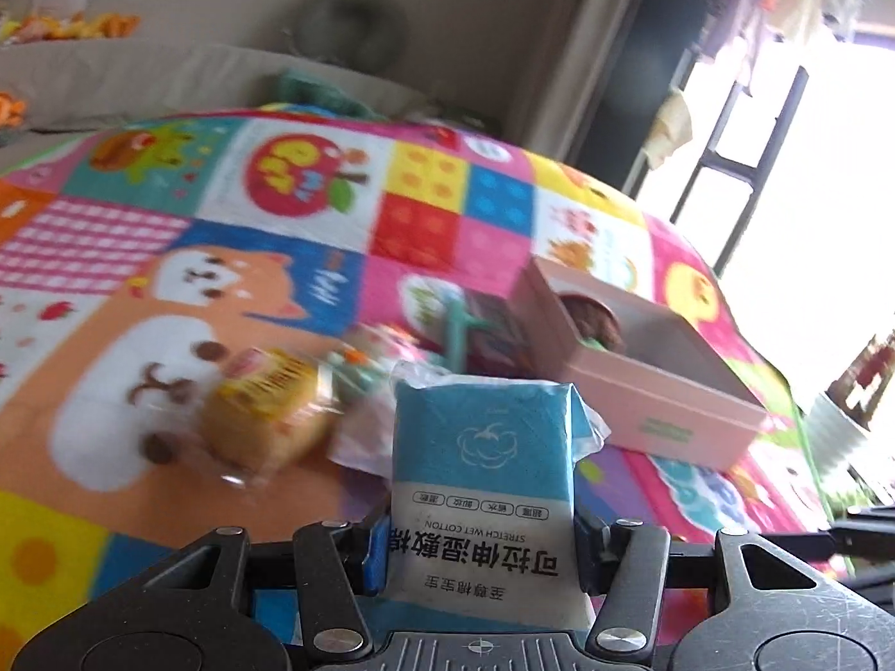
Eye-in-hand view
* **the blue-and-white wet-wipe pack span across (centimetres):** 5
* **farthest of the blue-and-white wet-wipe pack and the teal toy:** teal toy
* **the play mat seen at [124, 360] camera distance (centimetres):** 22
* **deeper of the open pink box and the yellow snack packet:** open pink box
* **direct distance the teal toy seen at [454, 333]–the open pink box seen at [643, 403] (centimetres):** 14
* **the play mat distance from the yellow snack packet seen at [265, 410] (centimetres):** 12
